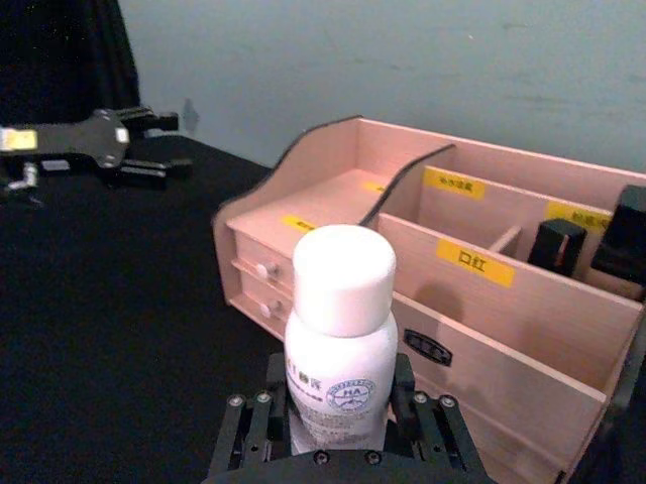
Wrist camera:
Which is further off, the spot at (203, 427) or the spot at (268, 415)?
The spot at (203, 427)
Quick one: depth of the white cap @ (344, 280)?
About 11.2 centimeters
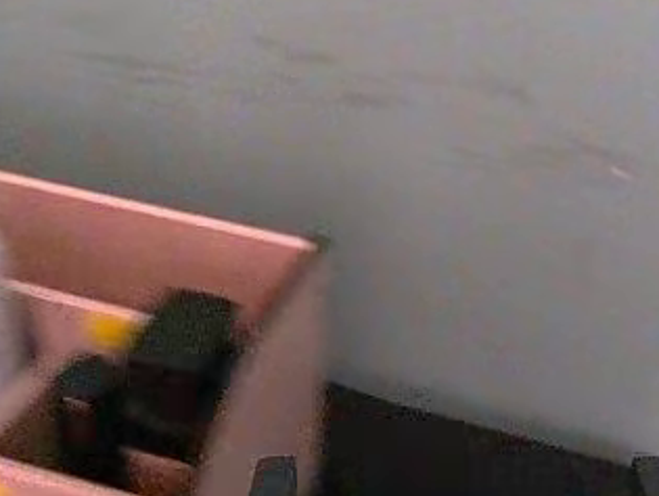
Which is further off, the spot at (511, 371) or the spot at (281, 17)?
The spot at (511, 371)
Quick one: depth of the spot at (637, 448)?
About 42.6 centimeters
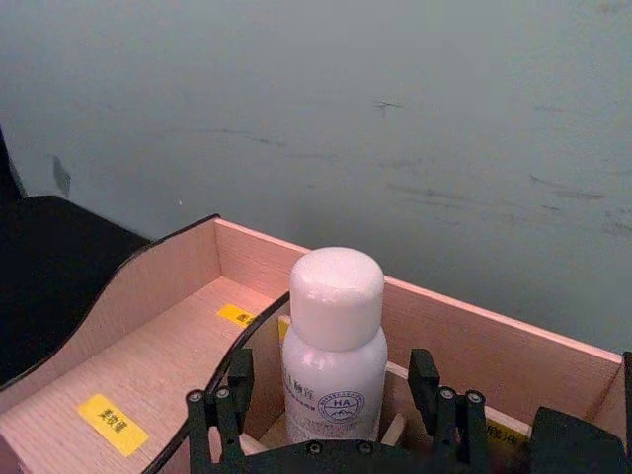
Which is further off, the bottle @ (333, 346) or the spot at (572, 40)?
The spot at (572, 40)
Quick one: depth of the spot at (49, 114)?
About 60.4 centimeters
